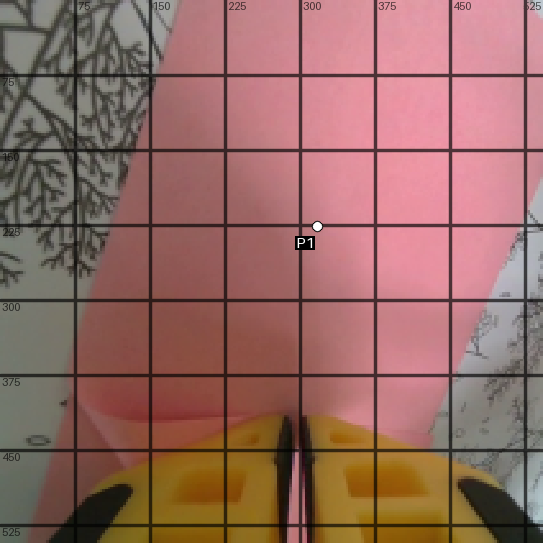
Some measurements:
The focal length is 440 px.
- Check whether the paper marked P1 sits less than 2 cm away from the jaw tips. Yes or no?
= no
